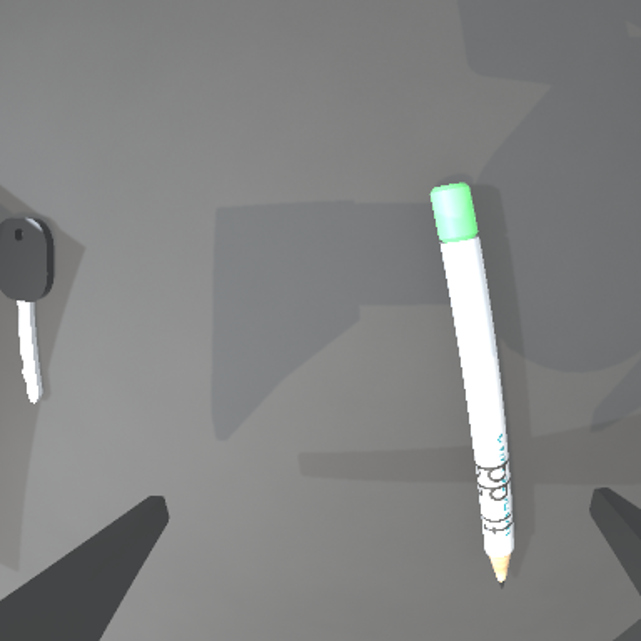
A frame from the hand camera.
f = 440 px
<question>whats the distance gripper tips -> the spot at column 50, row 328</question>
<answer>10.8 centimetres.</answer>
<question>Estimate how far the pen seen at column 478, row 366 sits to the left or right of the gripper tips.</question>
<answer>Right: 2.3 centimetres.</answer>
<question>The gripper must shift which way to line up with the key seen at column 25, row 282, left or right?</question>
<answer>Left.</answer>
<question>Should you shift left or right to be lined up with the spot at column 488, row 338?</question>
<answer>Right.</answer>
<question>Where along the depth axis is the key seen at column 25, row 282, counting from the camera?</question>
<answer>10.3 centimetres.</answer>
